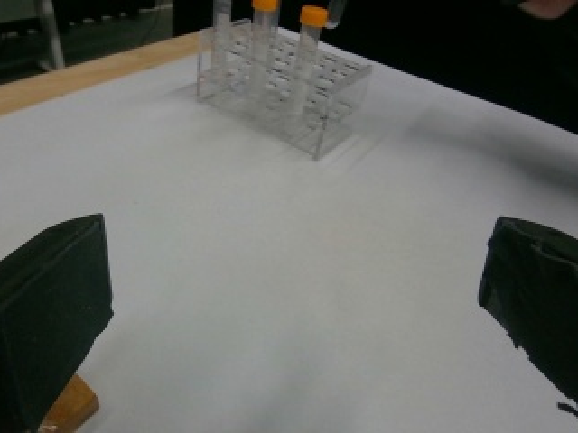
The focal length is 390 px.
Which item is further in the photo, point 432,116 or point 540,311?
point 432,116

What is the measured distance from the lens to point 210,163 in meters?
0.341

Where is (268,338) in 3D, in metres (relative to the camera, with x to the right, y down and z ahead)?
(-0.012, 0.070, 0.225)

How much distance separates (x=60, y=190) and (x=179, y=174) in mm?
92

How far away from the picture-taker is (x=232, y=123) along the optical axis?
39.8 cm

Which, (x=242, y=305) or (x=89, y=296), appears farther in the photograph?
(x=242, y=305)

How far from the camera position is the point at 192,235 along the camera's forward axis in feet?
0.898

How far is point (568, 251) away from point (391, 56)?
3.221 ft

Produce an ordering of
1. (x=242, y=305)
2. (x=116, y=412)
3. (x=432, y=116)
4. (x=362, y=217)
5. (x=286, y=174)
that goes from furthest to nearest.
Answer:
(x=432, y=116), (x=286, y=174), (x=362, y=217), (x=242, y=305), (x=116, y=412)

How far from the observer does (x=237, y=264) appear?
26.2 centimetres

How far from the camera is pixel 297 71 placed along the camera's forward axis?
0.349 metres

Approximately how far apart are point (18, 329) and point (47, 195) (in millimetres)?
258

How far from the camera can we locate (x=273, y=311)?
0.240 metres

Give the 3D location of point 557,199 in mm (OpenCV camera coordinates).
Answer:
(260, -17, 401)

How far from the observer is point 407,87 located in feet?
1.801

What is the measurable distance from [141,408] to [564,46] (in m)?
0.441

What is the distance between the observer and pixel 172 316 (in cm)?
22.3

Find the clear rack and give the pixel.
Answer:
(286, 82)
